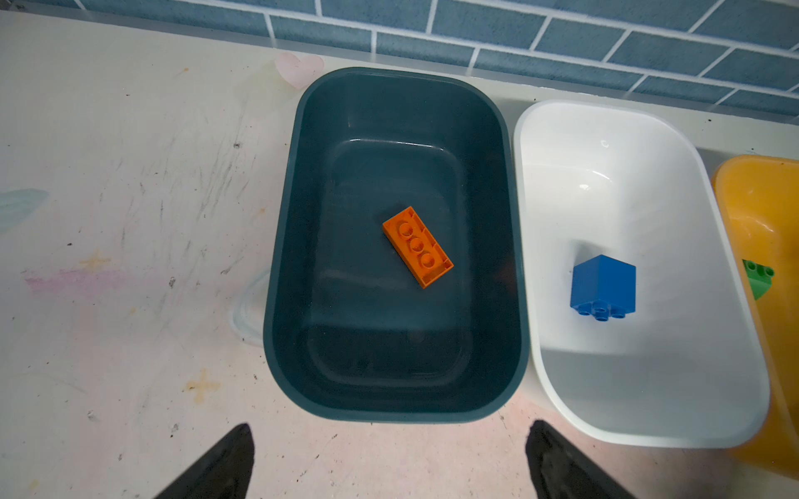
Input: Whether the blue lego is to the gripper's right. True or false?
Output: true
Input: Is the white tub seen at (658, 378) found on the right side of the jaws from the camera's view? True or false?
Output: true
Input: The gripper must shift which way to line up with the orange brick, left or right?
Output: Right!
Input: Tool tip moves 24 cm along its heading. Still short of the blue lego afterwards? True or false?
Output: false
Input: How much reach is still needed along the approach axis to get level with the orange brick?
Output: About 16.7 cm along the axis.
